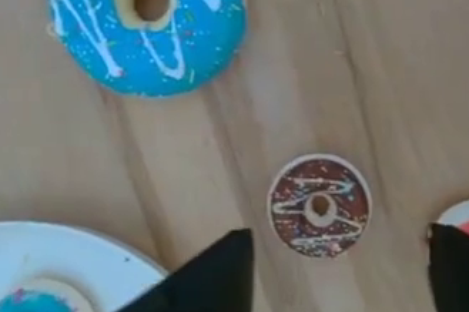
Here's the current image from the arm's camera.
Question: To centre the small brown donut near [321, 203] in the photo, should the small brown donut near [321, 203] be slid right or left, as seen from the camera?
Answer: left

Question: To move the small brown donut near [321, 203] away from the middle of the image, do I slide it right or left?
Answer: right

